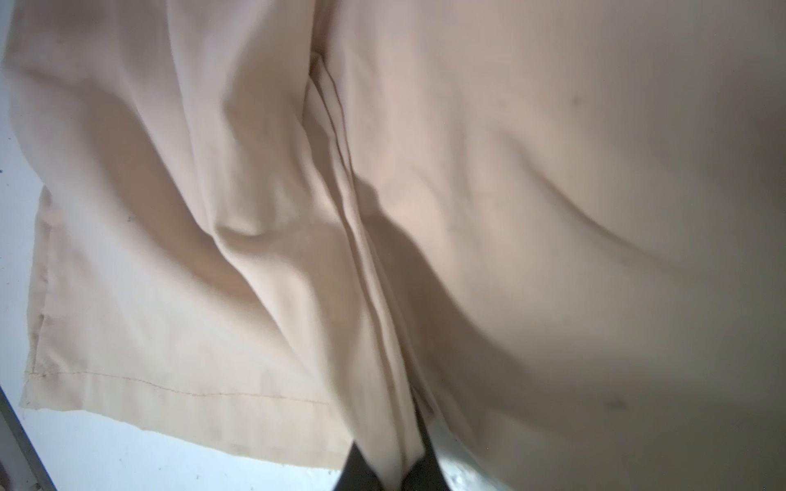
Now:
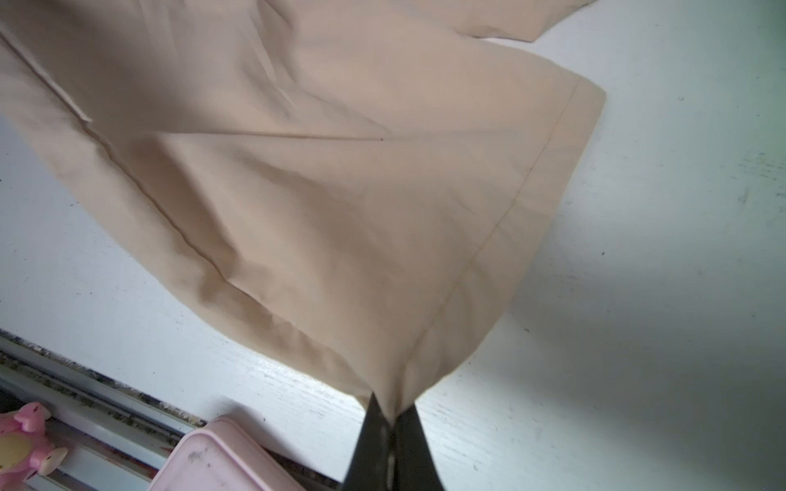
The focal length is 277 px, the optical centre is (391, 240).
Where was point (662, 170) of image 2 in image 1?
out of view
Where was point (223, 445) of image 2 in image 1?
out of view
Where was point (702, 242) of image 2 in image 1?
out of view
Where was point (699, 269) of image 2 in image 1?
out of view
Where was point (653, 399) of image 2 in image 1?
out of view
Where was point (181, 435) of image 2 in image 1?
out of view
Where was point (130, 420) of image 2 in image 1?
out of view
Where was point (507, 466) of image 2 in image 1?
out of view
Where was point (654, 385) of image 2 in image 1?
out of view
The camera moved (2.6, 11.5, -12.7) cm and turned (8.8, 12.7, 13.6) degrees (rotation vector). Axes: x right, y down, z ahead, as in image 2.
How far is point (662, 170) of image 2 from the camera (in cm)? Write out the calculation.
Same point in image 1: out of view, so can't triangulate
Estimated depth ~ 20.4 cm
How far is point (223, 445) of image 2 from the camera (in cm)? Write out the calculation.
Same point in image 1: out of view, so can't triangulate
Estimated depth ~ 18.8 cm
